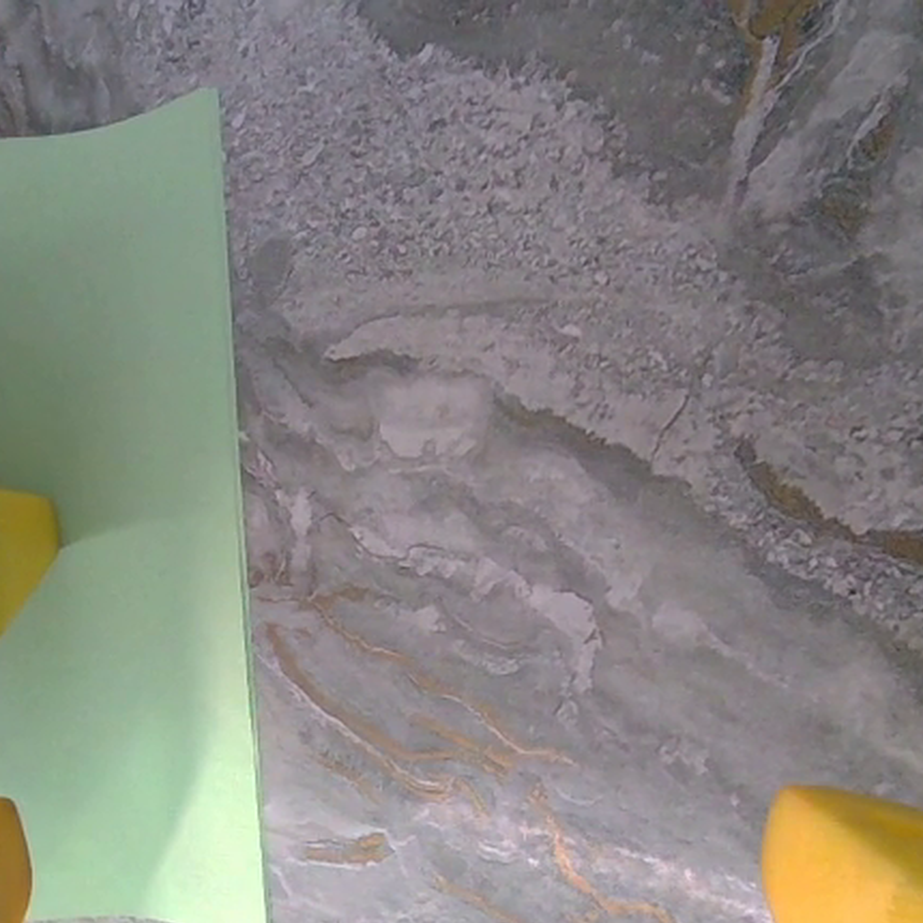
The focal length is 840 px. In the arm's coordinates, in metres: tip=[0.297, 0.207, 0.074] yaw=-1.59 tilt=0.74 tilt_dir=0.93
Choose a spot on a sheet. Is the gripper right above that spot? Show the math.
Sheet: pixel (104, 535)
Going straight down, the gripper lands at: (604, 711)
Gap right in the image ≈ -0.133 m
Gap up in the image ≈ 0.026 m
Image right, in the arm's axes = (cos(yaw), sin(yaw)) = (cos(-1.59), sin(-1.59)) = (-0.019, -1.000)
Image up, in the arm's axes = (-sin(yaw), cos(yaw)) = (1.000, -0.019)
Move = gap right · image right + gap up · image up = -0.133 · (-0.019, -1.000) + 0.026 · (1.000, -0.019) = (0.029, 0.133) m
Target = tip + move = (0.297, 0.207) + (0.029, 0.133) = (0.326, 0.340) m
Distance to move = √(0.029² + 0.133²) = 0.136 m
Lined up (within 0.02 m)? 0.136 ≥ 0.02, so no
